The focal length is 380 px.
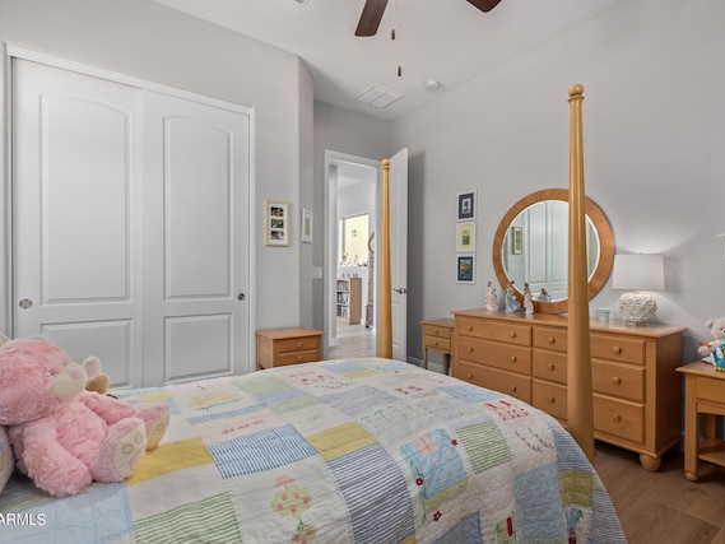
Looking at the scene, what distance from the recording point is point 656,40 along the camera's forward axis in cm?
254

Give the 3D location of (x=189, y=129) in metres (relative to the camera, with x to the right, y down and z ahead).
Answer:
(-1.33, -1.09, 2.94)

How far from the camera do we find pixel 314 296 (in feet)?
14.2

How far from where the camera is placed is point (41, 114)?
7.94ft

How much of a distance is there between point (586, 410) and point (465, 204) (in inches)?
108

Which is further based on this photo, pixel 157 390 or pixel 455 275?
pixel 455 275

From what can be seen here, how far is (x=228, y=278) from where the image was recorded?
3119 millimetres

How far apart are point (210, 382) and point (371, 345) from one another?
414cm

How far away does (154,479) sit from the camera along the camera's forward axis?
0.84 meters

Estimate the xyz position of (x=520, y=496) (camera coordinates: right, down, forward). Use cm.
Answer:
(46, 66, 112)

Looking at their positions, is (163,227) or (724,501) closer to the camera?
(724,501)

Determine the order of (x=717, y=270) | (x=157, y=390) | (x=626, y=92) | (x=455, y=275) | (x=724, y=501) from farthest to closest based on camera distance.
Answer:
(x=455, y=275) > (x=626, y=92) > (x=717, y=270) > (x=724, y=501) > (x=157, y=390)

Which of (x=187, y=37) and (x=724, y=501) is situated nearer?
(x=724, y=501)

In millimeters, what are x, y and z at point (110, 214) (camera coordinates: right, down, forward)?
(-1737, -394, 2640)

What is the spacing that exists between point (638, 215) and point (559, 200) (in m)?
0.58

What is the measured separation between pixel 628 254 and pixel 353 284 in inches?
225

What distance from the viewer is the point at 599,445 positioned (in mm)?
2570

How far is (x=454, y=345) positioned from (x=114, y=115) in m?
3.14

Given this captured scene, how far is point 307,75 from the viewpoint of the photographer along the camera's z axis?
3.61 meters

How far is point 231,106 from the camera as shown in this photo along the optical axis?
3.12 meters

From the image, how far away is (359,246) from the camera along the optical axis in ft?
26.9

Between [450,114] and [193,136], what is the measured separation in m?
2.55

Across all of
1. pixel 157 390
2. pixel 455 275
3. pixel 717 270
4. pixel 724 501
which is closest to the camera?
pixel 157 390
